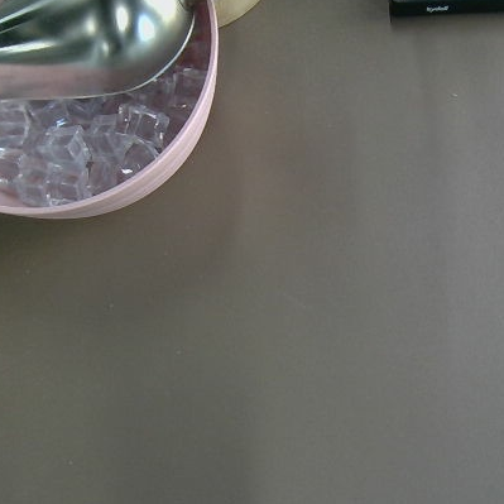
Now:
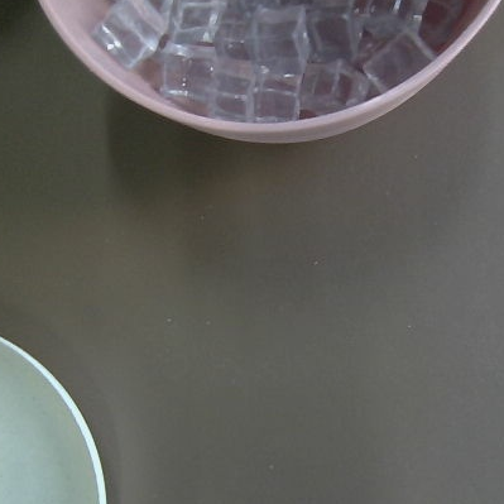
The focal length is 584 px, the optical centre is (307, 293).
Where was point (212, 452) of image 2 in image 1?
[25, 453]
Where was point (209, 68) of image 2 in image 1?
[17, 166]
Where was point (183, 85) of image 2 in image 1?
[1, 176]
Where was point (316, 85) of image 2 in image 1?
[94, 178]
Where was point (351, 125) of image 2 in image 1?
[109, 207]
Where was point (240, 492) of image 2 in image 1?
[46, 484]
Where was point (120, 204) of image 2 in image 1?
out of view
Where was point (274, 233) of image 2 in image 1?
[81, 283]
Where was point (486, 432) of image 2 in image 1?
[233, 432]
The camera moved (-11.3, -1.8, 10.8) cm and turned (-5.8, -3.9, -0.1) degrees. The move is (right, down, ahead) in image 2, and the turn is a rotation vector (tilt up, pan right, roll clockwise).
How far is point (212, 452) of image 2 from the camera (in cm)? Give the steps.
Same point in image 1: (25, 453)
Lens distortion: small
Without the rotation = (25, 453) rotated by (5.8, 3.9, 0.1) degrees = (78, 387)
Disparity in x = 78 - 212 = -134 px
Pixels from centre = 78 - 307 = -229 px
Depth = (focal length · move right - pixels from centre · move ahead) / disparity = (584 · (-11.3) - (-229) · 10.8) / (-134) = (-6599.2 - (-2473.2)) / (-134) = -4126 / (-134) = 30.8 cm
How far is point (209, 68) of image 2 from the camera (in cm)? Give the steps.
Same point in image 1: (17, 166)
Lens distortion: small
Without the rotation = (17, 166) rotated by (5.8, 3.9, 0.1) degrees = (58, 107)
Disparity in x = 58 - 209 = -151 px
Pixels from centre = 58 - 307 = -249 px
Depth = (focal length · move right - pixels from centre · move ahead) / disparity = (584 · (-11.3) - (-249) · 10.8) / (-151) = (-6599.2 - (-2689.2)) / (-151) = -3910 / (-151) = 25.9 cm
